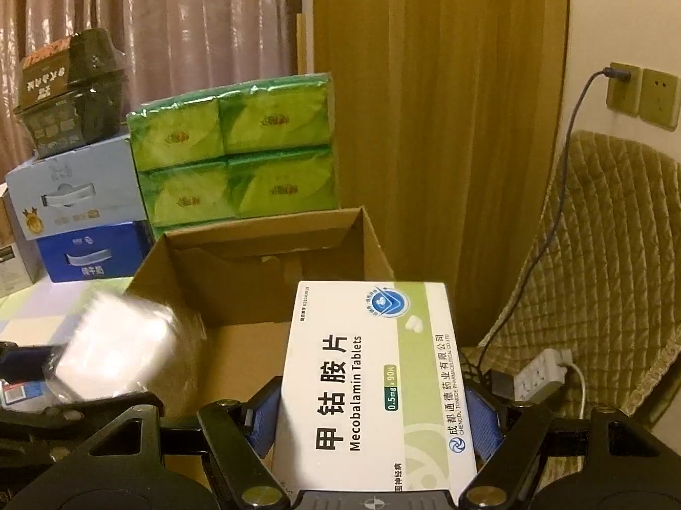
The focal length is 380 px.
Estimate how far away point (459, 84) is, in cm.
62.0
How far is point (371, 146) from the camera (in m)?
0.664
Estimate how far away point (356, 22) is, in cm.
52.6
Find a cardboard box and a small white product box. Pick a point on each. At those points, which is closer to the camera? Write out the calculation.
Cardboard box: at (88, 185), depth ≈ 42.2 cm
Small white product box: at (373, 414), depth ≈ 12.1 cm
Compare the depths: 12.1 < 42.2
Closer: small white product box
